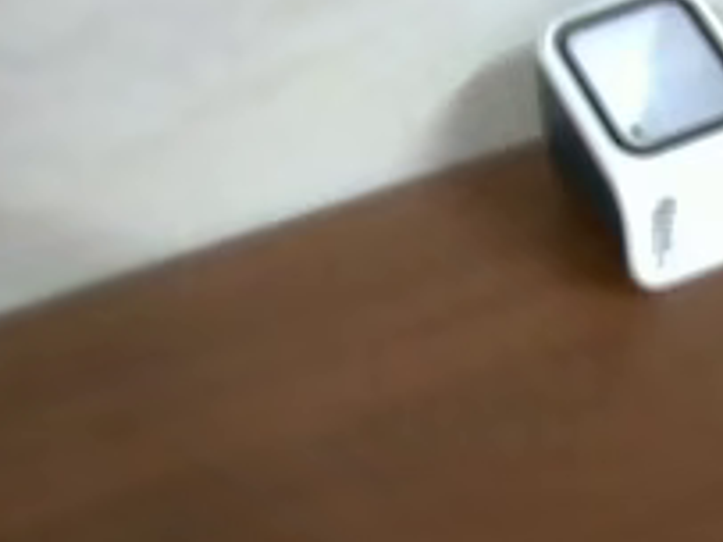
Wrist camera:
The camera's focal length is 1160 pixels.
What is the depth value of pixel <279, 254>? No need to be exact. Close to 25 in.
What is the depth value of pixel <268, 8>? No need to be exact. Close to 23 in.
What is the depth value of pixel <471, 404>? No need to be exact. Close to 21 in.
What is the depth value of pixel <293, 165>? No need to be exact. Close to 25 in.
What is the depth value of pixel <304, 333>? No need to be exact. Close to 23 in.
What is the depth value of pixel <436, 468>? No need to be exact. Close to 20 in.
